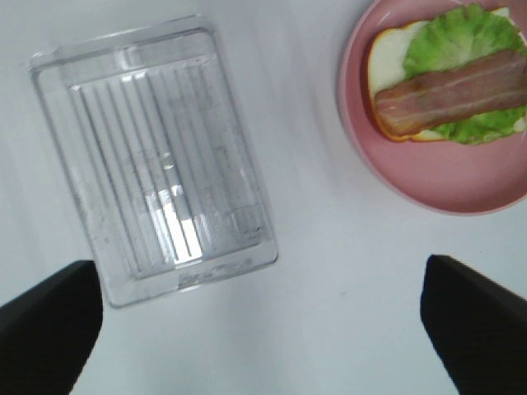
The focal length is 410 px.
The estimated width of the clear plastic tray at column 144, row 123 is 147 mm.
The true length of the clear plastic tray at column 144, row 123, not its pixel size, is 220 mm.
